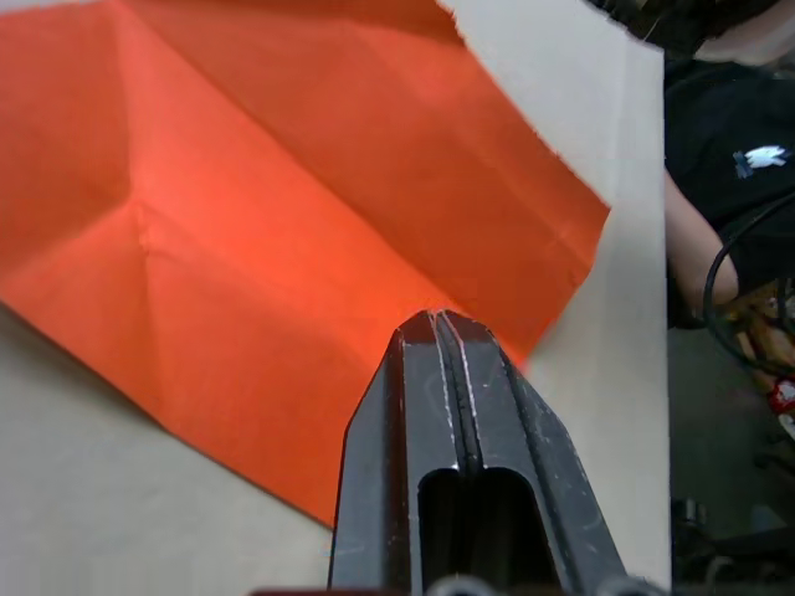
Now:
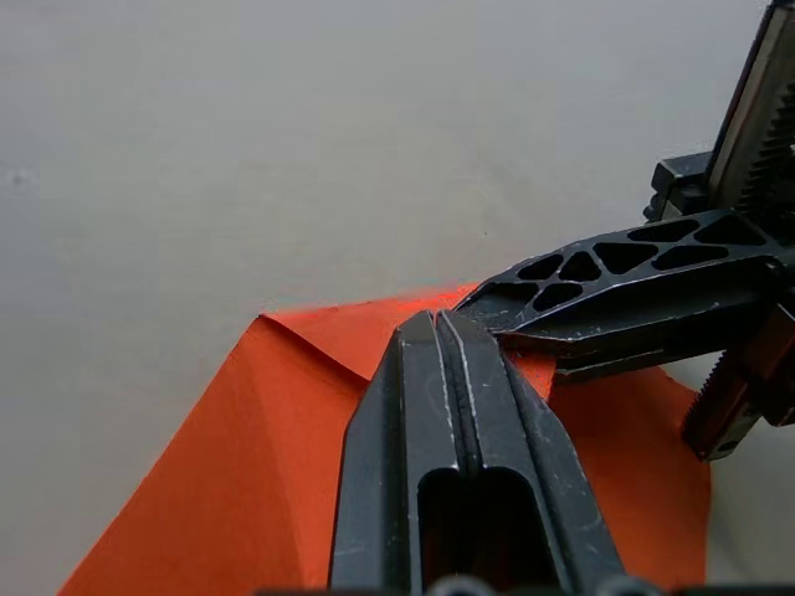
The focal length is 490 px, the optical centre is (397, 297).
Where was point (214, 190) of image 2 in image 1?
out of view
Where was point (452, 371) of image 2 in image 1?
on the gripper
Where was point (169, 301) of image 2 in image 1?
out of view
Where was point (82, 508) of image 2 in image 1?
out of view
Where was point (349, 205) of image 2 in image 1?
out of view
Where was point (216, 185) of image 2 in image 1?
out of view
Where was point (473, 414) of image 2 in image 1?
on the gripper
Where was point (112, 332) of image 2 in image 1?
out of view
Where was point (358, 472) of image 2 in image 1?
on the gripper
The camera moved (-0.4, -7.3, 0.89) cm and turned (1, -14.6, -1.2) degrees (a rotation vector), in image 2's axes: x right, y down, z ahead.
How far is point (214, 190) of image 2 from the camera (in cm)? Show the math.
In image 1: out of view, so can't triangulate
Estimated depth ~ 12.9 cm
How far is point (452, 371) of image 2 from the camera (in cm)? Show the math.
In image 1: it moves with the camera, so can't triangulate
Estimated depth ~ 7.2 cm
